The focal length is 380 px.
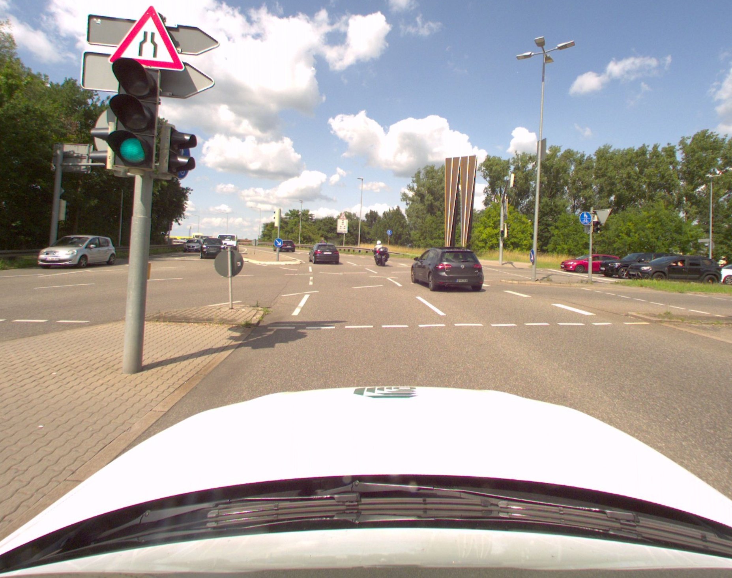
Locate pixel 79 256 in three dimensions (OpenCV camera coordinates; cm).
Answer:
(-1352, -158, 1856)

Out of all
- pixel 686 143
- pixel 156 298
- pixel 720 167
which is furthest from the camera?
pixel 686 143

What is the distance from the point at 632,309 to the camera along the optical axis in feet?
31.1

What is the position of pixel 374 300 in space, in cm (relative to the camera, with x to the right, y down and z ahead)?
(25, 27, 1066)

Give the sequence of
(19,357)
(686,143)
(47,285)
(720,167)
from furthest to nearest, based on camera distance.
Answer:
1. (686,143)
2. (720,167)
3. (47,285)
4. (19,357)

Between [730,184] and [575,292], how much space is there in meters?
77.6

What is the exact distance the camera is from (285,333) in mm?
6866

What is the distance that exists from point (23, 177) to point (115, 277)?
44.2ft

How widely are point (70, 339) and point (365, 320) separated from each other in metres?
4.72

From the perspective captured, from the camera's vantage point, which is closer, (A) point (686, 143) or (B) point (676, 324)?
(B) point (676, 324)

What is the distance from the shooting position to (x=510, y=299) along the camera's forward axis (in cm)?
1085

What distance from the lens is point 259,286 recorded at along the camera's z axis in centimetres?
1344

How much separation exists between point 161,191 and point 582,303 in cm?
3821

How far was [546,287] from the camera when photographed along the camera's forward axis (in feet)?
47.1

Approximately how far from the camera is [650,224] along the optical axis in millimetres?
59026

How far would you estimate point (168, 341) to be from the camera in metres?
5.91

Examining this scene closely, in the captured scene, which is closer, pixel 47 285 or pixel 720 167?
pixel 47 285

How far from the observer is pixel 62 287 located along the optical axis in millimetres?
11734

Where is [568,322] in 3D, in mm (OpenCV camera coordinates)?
(4000, 637, 7557)

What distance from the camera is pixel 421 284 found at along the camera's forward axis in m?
14.9

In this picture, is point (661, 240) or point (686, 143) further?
point (686, 143)

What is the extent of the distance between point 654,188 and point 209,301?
89234mm

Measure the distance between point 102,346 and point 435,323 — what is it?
17.5 feet
